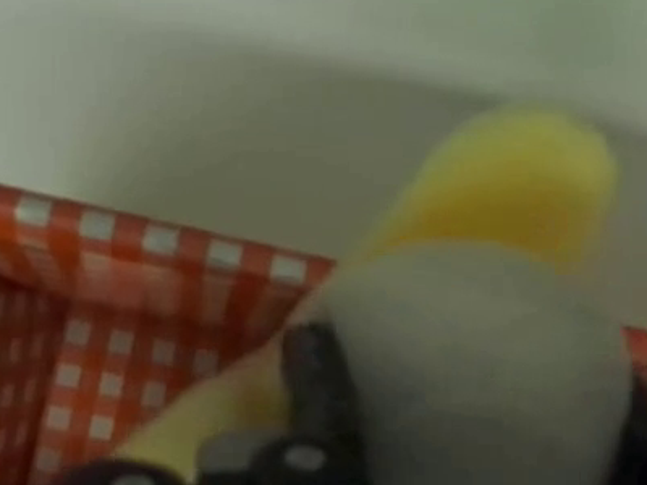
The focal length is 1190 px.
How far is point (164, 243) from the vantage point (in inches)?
7.41

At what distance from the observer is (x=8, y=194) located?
188 millimetres

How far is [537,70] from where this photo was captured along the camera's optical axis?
0.931ft

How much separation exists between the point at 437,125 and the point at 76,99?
0.282 ft

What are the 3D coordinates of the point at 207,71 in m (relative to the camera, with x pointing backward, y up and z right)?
(-0.280, 0.040, -0.028)

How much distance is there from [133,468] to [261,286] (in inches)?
2.94

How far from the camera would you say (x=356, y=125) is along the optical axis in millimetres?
283

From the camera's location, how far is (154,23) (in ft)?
0.91

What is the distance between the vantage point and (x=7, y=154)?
0.28 meters

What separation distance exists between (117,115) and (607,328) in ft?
0.49

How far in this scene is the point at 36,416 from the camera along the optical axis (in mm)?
279

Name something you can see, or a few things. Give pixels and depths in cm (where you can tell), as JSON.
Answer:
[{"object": "whitish round toy", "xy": [489, 354], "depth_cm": 15.9}, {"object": "banana plush toy", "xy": [508, 170]}]

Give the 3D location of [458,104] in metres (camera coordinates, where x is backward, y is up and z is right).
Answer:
(-0.283, 0.033, 0.031)

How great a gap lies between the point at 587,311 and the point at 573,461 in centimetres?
2.5

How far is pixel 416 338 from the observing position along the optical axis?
0.16 m
